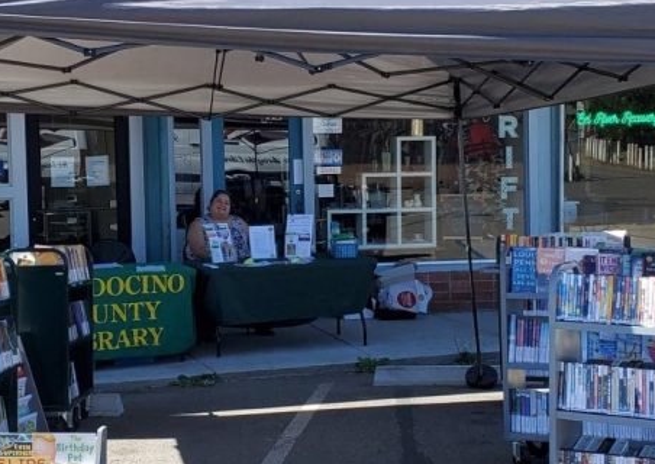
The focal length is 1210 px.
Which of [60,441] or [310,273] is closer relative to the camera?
[60,441]

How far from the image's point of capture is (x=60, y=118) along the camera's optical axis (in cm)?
1185

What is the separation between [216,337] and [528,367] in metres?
4.00

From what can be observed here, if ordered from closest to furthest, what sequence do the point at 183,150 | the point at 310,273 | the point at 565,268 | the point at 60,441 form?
the point at 60,441, the point at 565,268, the point at 310,273, the point at 183,150

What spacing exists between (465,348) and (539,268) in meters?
3.56

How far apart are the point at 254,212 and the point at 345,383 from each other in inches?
127

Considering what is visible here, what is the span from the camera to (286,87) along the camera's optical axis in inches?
349

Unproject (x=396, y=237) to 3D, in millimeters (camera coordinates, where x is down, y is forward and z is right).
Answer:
(53, 12667, 720)

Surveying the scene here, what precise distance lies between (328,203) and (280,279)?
2497mm

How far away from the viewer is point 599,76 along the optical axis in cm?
777

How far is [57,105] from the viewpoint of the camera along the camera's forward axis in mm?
8870

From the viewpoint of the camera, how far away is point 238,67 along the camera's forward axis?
8272 mm

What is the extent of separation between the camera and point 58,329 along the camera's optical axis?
7.61 m

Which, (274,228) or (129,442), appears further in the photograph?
(274,228)

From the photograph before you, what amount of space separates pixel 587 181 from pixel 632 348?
6.63m

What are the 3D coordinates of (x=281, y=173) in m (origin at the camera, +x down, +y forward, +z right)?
(-0.60, 12.33, -0.47)

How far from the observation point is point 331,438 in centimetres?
771

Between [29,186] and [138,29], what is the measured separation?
6.77m

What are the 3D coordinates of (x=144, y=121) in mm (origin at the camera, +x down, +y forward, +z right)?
(-1094, 11913, -1810)

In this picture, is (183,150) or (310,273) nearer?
(310,273)

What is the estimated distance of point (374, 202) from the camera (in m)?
12.6

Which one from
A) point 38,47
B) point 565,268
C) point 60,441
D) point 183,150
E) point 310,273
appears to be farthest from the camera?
point 183,150

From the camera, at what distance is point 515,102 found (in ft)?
28.9
